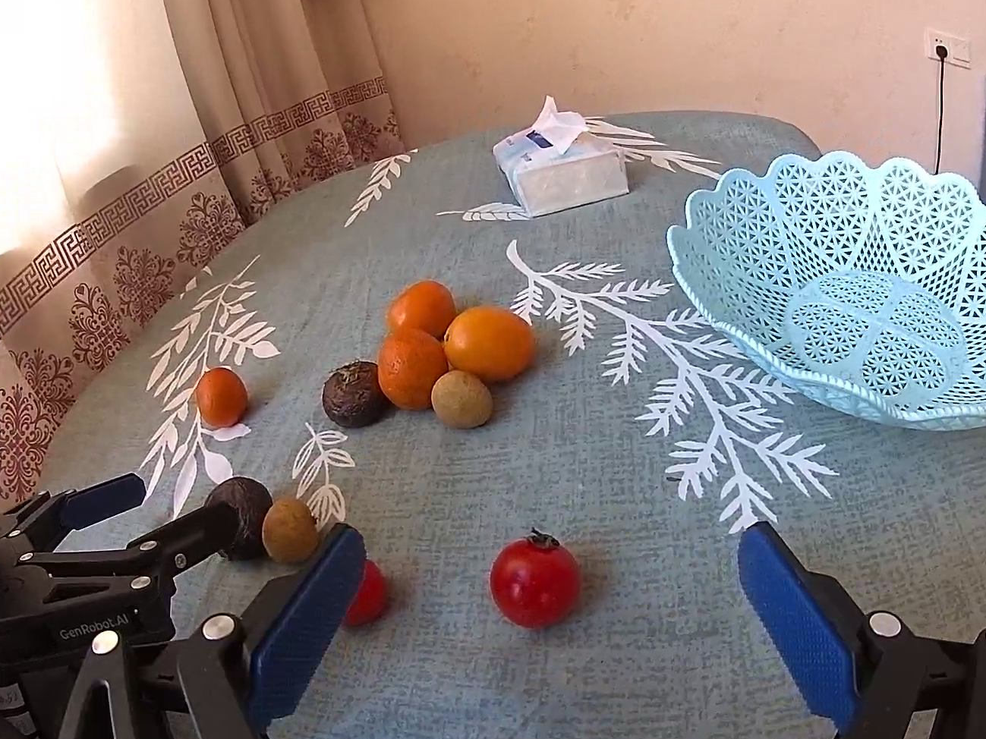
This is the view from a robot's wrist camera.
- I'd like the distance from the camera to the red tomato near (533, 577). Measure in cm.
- It's 13.3 cm away.
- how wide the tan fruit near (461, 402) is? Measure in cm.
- It measures about 2.7 cm.
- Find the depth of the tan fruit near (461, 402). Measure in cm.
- 20.3 cm, roughly.
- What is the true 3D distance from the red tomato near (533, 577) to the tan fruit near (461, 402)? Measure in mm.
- Straight line: 93 mm.
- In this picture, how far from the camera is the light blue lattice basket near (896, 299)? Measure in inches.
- That's 7.8 in.
